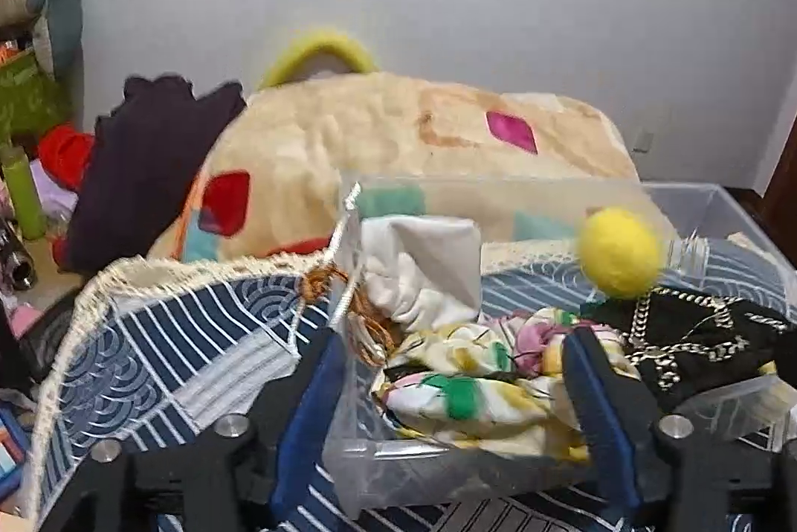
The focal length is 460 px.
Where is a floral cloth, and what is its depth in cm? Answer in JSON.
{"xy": [477, 383], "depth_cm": 12.9}
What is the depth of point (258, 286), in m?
0.275
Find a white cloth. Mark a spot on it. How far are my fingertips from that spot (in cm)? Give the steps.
Where the fingertips would meet: pixel (455, 340), depth ≈ 13.1 cm
White cloth: pixel (419, 262), depth ≈ 20.9 cm
Forward = object depth - fingertip depth = 20.9 - 13.1 = 7.8 cm
Right of the fingertips ≈ -1.7 cm
Down from the fingertips ≈ -1.6 cm
Distance = √(forward² + right² + down²) = √(7.8² + (-1.7)² + (-1.6)²) = 8.1 cm
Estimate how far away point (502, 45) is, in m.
1.455
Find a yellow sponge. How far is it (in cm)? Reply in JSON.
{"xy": [622, 255], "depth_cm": 20.7}
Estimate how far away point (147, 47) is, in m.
1.183
